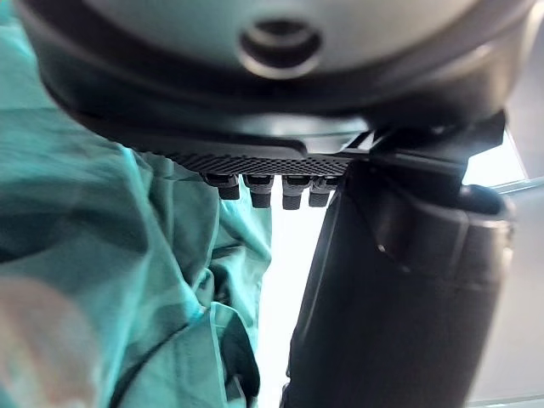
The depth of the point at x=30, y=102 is 9 cm.
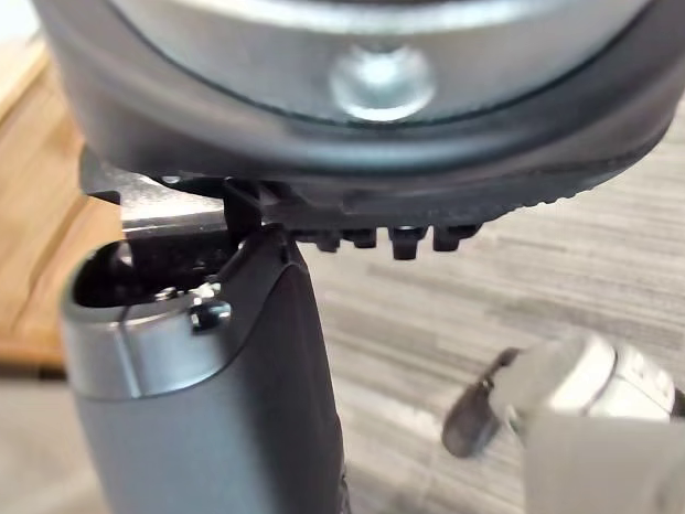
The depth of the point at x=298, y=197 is 7 cm.
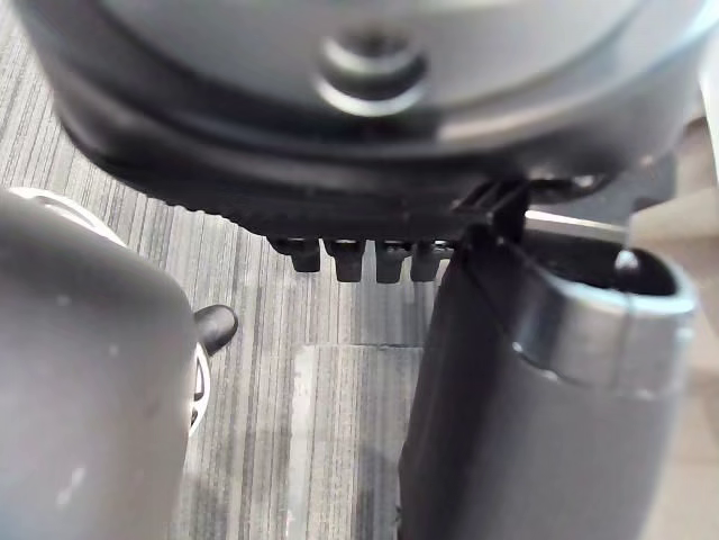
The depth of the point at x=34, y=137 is 56 cm.
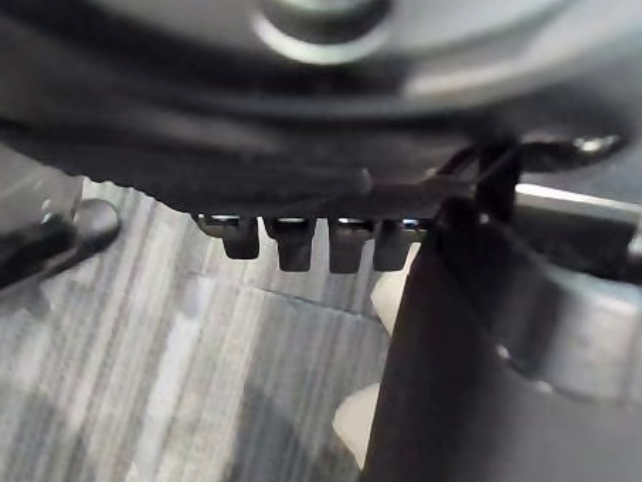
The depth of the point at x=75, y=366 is 55 cm.
